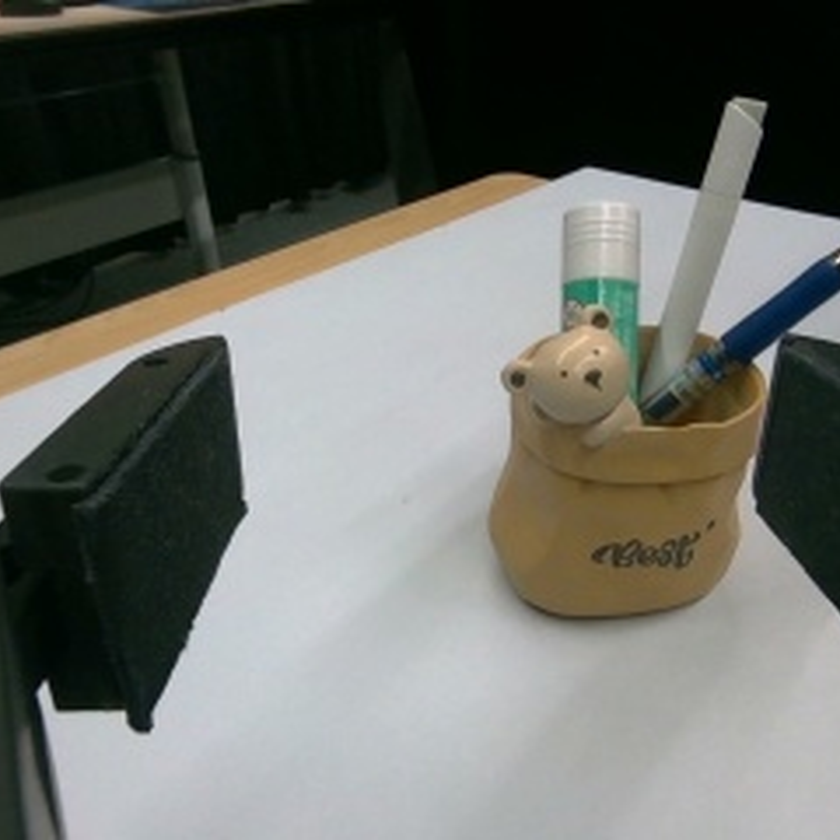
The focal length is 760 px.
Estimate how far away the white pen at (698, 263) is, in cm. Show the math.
Physical size ≈ 9.2 cm
Endpoints: (661, 385), (749, 101)
Size in the image = sqrt((749 - 661)^2 + (385 - 101)^2) = 297 px
Depth = focal length * physical size / size in the image = 760 * 9.2 / 297 = 23.5 cm
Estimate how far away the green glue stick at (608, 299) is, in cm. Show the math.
Physical size ≈ 2.4 cm
Endpoints: (565, 299), (638, 299)
Size in the image = 638 - 565 = 73 px
Depth = focal length * physical size / size in the image = 760 * 2.4 / 73 = 25.0 cm
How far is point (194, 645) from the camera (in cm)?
25.4
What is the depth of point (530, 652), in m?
0.248
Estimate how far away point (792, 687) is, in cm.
23.3
